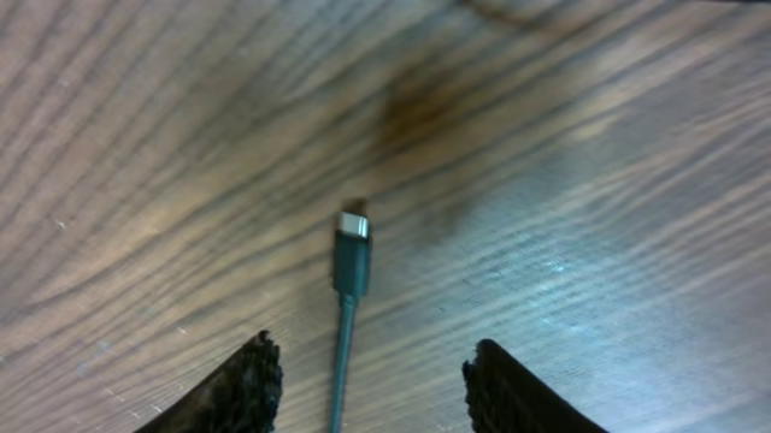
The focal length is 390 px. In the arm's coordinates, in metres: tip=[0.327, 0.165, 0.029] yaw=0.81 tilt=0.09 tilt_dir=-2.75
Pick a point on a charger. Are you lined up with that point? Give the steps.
Charger: at (351, 260)
Spot straight below the gripper: (392, 276)
Gap right in the image ≈ -0.013 m
Gap up in the image ≈ 0.007 m
Image right, in the arm's axes = (cos(yaw), sin(yaw)) = (cos(0.81), sin(0.81)) = (0.689, 0.724)
Image up, in the arm's axes = (-sin(yaw), cos(yaw)) = (-0.724, 0.689)
Move = gap right * image right + gap up * image up = -0.013 * (0.689, 0.724) + 0.007 * (-0.724, 0.689) = (-0.014, -0.005) m
Target = tip + move = (0.327, 0.165) + (-0.014, -0.005) = (0.313, 0.160) m
Length of the move = sqrt((-0.014)^2 + (-0.005)^2) = 0.015 m
Lined up (within 0.02 m)? 0.015 < 0.02, so yes
